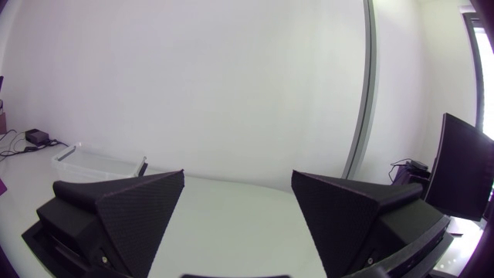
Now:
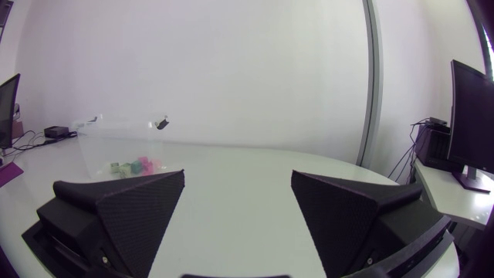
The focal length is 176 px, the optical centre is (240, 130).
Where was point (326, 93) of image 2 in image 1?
[311, 131]
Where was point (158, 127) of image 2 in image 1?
[138, 173]
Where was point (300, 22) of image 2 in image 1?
[296, 54]
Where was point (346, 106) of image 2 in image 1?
[330, 144]
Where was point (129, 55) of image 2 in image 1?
[112, 70]
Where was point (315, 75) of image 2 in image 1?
[303, 113]
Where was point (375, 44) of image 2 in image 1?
[371, 91]
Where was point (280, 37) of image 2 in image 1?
[273, 70]
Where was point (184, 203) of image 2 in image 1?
[166, 251]
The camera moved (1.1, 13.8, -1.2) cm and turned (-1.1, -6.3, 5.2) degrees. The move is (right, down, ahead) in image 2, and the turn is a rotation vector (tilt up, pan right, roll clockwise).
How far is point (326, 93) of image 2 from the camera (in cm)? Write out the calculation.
Match in image 1: (311, 131)
Lens distortion: too large to triangulate
Depth ≈ 77.6 cm
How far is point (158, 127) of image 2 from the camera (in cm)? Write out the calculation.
Match in image 1: (138, 173)
Lens distortion: too large to triangulate
Depth ≈ 41.3 cm
